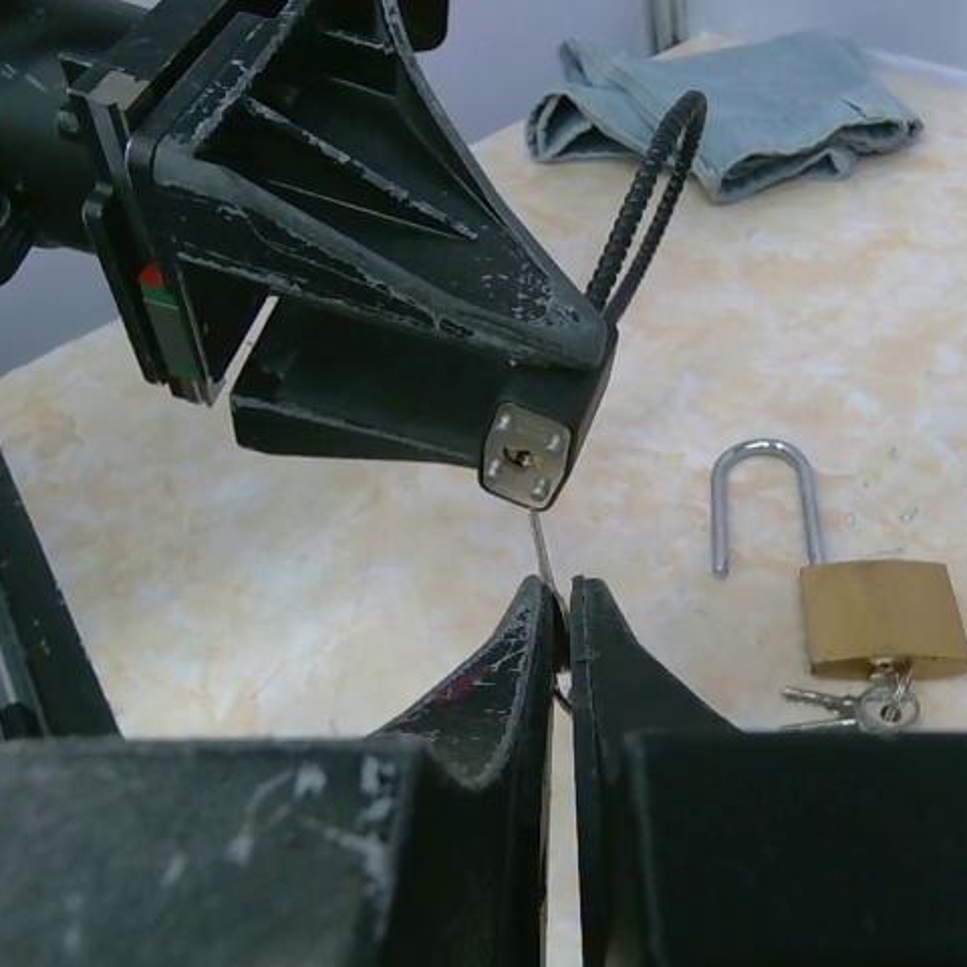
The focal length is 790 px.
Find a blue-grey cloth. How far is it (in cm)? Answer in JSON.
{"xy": [800, 105], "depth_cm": 54.8}
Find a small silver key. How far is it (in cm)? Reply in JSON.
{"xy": [885, 710], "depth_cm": 27.9}
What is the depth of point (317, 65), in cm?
16.7
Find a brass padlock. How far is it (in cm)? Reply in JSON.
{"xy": [881, 615], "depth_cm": 29.4}
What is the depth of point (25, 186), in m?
0.164
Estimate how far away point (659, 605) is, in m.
0.332
